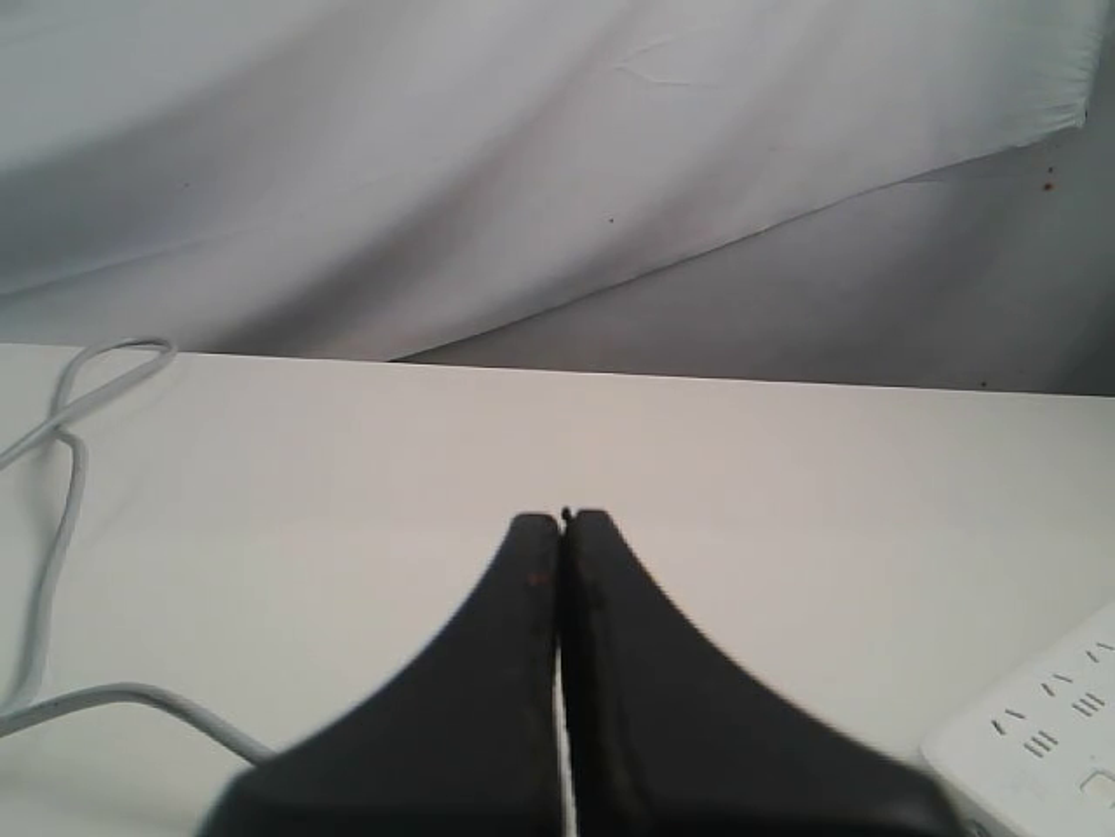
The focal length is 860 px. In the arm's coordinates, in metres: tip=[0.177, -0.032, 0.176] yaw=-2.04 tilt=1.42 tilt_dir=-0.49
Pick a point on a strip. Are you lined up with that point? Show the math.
Strip: at (1046, 741)
Going straight down, the gripper lands: below the picture
Offset right in the picture ≈ 0.225 m
Offset up in the picture ≈ 0.150 m
Picture right, in the arm's axes = (cos(yaw), sin(yaw)) = (cos(-2.04), sin(-2.04)) = (-0.452, -0.892)
Picture up, in the arm's axes = (-sin(yaw), cos(yaw)) = (0.892, -0.452)
Move = offset right × picture right + offset up × picture up = 0.225 × (-0.452, -0.892) + 0.150 × (0.892, -0.452) = (0.032, -0.269) m
New position = tip + move = (0.177, -0.032) + (0.032, -0.269) = (0.209, -0.301) m
Distance to move = √(0.032² + (-0.269)²) = 0.271 m
Lined up (within 0.02 m)? 0.271 ≥ 0.02, so no
